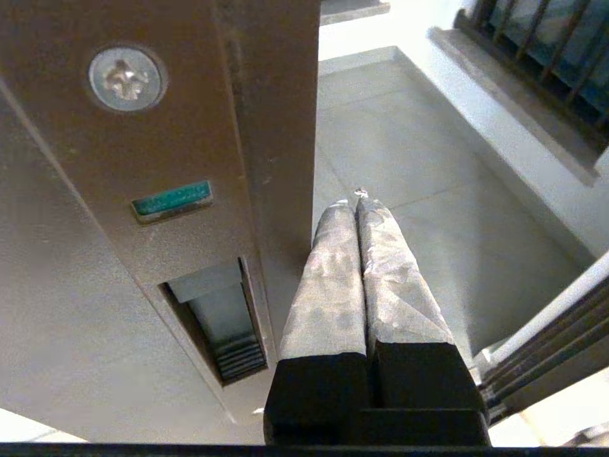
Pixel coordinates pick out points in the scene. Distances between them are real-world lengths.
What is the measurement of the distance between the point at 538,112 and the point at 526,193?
29.0 centimetres

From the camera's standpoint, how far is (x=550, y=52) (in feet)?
4.45

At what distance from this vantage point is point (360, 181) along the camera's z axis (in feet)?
4.89

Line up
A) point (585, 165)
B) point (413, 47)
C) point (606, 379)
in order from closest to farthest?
point (606, 379)
point (585, 165)
point (413, 47)

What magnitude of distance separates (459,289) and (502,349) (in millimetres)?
265

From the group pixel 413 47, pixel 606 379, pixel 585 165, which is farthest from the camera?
pixel 413 47

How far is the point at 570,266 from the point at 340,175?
2.751 ft

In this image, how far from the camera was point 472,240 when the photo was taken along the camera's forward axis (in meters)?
1.38

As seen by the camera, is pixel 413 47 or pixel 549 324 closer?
pixel 549 324

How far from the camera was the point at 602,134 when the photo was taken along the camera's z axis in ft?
3.97

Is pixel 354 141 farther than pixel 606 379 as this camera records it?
Yes

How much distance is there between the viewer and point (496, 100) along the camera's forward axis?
143.1cm

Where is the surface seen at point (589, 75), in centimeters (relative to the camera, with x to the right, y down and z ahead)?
(89.5, -48.0, 125.6)

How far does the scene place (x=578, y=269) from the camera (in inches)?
51.96

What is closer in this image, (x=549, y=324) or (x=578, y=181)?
(x=549, y=324)

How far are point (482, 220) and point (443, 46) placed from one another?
713 mm

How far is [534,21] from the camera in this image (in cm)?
136.1

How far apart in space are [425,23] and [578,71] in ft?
2.15

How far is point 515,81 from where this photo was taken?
1.40 metres

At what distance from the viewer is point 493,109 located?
4.829 ft

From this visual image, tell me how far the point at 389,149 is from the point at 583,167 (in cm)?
65.3

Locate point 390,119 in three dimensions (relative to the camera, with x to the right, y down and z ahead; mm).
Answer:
(353, -448, 1683)

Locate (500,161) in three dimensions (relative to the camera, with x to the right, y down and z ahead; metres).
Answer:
(0.735, -0.250, 1.517)
